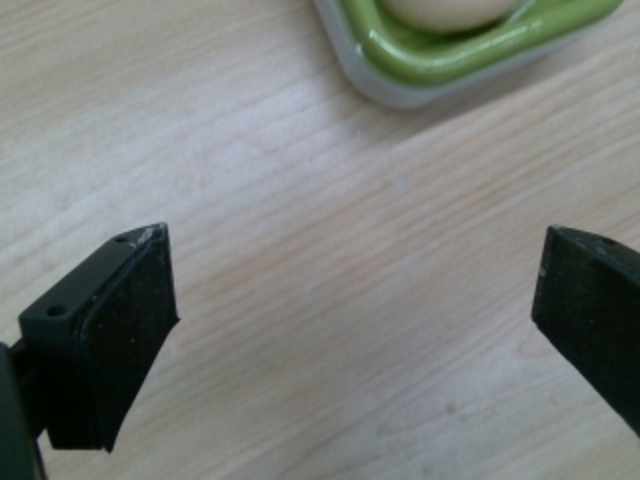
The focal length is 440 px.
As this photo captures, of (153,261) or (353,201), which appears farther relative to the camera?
(353,201)

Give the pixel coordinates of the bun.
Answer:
(451, 11)

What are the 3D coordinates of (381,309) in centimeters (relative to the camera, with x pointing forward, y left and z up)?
(15.9, -2.2, -2.5)

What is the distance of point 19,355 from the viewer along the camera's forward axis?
6.5 centimetres

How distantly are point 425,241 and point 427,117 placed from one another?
45 millimetres

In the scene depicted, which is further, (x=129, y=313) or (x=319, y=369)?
(x=319, y=369)

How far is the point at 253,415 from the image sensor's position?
0.508 ft

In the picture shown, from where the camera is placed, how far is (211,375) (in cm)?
15.3

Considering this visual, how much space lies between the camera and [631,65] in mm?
167

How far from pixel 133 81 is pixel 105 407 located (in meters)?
0.117

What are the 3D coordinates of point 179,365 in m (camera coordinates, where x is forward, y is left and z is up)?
(0.152, 0.050, -0.044)

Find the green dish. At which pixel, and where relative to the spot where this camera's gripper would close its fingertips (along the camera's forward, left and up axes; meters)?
[447, 53], offset (0.012, -0.029, 0.055)

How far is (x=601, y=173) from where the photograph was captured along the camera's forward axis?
0.167 m

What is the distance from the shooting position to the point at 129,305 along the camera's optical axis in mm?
78

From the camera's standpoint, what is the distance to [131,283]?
7.9 centimetres

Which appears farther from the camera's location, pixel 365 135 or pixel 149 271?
pixel 365 135

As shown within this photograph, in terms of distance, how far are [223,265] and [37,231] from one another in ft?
0.211

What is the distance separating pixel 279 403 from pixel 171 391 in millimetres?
38

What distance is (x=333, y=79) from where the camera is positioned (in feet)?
0.509
